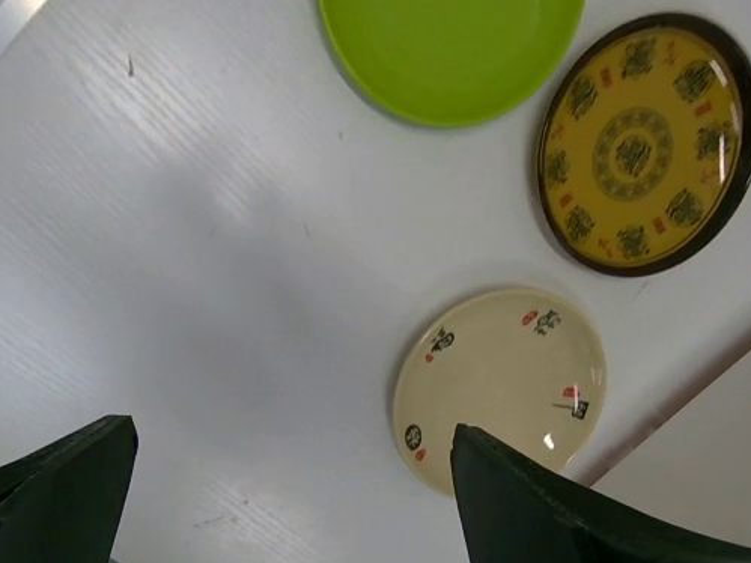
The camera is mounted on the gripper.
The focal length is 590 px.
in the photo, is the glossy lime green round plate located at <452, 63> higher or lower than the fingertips higher
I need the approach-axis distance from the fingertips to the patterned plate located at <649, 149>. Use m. 0.256 metres
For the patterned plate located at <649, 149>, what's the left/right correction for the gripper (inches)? right by 8.4 inches
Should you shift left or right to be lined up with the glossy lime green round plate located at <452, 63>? right
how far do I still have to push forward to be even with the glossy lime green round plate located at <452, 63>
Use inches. 10.1 inches
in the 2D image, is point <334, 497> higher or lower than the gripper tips lower
